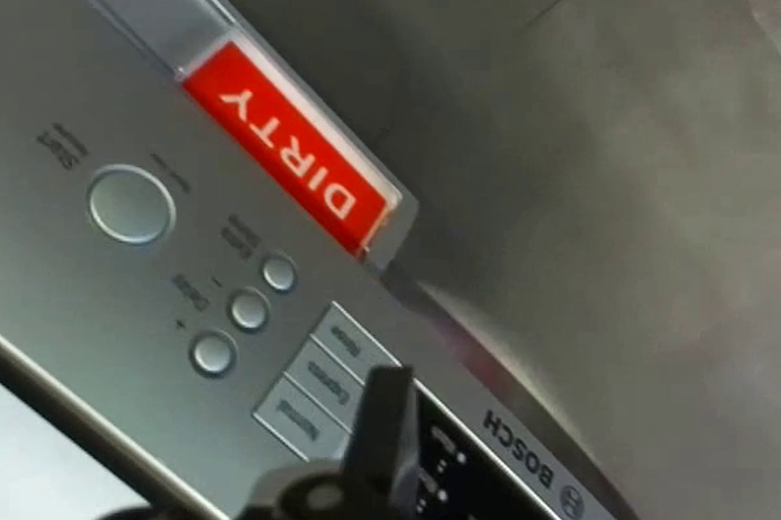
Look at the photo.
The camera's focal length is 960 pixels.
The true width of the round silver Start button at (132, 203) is 0.02 meters.
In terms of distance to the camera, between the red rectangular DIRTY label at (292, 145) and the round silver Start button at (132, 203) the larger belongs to the red rectangular DIRTY label.
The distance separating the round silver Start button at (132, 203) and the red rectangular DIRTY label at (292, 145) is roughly 0.07 meters.
